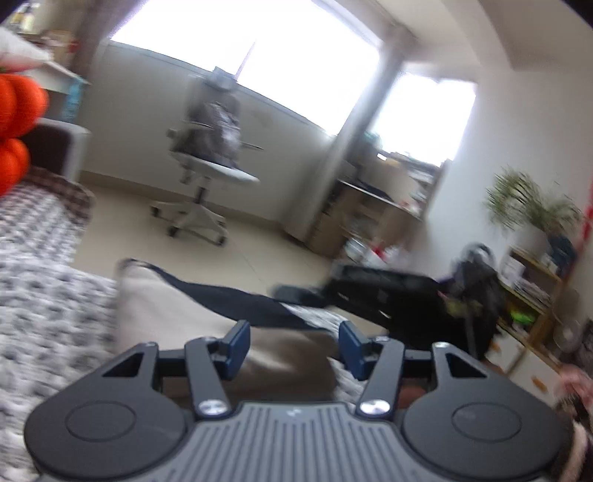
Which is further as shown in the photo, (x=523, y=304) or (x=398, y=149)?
(x=398, y=149)

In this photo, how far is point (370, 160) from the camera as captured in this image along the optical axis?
8.205ft

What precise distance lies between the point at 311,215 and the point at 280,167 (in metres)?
0.498

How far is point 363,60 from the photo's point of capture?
2.138m

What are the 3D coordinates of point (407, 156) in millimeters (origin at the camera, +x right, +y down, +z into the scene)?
(984, -908, 2127)

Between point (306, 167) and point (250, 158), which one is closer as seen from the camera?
point (250, 158)

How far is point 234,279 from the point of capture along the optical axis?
1.339 m

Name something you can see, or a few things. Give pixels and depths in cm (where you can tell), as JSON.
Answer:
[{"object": "white office chair", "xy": [208, 163], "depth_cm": 137.9}, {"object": "grey patterned quilt", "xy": [48, 297]}, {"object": "black bag", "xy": [408, 297], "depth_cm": 18.4}, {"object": "plant", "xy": [530, 204]}]

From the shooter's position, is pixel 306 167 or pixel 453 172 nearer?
pixel 453 172

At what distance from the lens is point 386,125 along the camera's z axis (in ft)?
8.143

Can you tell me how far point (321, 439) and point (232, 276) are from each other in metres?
1.362

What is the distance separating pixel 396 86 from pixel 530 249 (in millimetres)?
2046

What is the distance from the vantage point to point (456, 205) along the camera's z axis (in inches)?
66.14

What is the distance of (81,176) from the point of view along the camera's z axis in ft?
4.891

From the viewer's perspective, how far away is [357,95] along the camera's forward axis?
85.84 inches

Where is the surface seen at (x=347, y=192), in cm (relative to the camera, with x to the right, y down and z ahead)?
(47.6, -61.3, 235.7)

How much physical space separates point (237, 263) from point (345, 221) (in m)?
1.241

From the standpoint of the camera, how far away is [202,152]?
4.739ft
